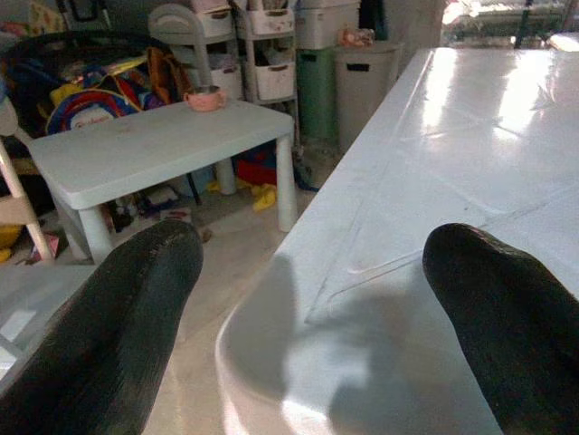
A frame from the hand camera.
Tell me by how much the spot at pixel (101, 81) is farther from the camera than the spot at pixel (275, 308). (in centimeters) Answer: 111.2 cm
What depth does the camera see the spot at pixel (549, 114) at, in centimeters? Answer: 36.6 cm
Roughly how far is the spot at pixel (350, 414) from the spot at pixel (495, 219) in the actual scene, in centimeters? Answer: 13.6 cm
